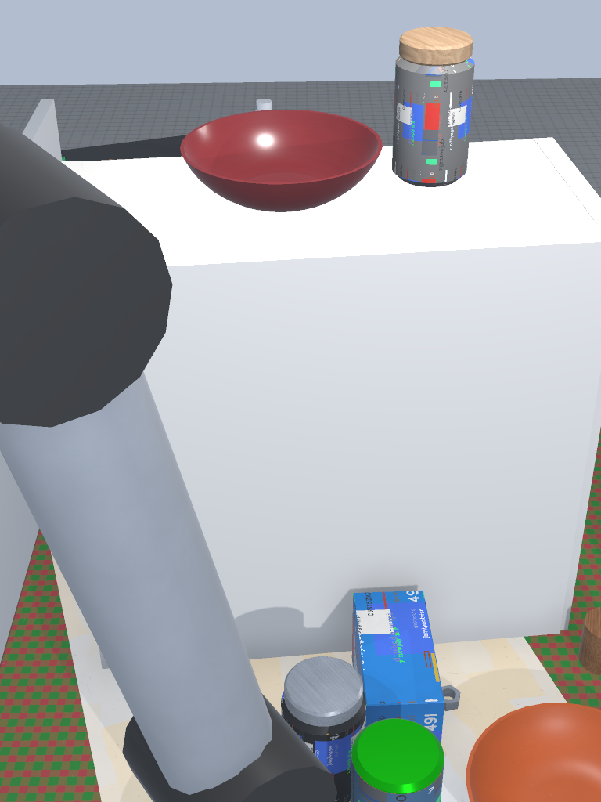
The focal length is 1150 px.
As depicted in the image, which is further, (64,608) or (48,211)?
(64,608)

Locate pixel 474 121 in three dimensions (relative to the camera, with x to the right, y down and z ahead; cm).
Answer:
(73.2, -117.3, 482.4)

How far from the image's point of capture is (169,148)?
7.929 feet

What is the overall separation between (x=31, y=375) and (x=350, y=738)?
19.36 inches

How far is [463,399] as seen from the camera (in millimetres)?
917

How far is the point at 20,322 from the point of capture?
1.568 feet

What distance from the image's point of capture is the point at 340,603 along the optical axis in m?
1.027

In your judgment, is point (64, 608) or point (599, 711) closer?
point (599, 711)

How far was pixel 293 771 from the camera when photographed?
2.459 feet

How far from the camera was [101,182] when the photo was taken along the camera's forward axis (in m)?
0.956

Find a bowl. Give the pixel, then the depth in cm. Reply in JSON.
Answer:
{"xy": [281, 157], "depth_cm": 96.9}

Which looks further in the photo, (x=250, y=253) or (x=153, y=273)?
(x=250, y=253)

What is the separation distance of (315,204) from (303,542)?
29.1 cm

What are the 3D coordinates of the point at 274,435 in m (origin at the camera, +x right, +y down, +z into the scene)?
(-0.021, 0.027, 0.918)

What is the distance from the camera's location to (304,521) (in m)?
0.970

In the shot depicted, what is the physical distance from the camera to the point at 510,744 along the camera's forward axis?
3.101 feet

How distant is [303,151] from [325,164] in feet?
0.085

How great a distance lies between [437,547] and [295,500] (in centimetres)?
13.9
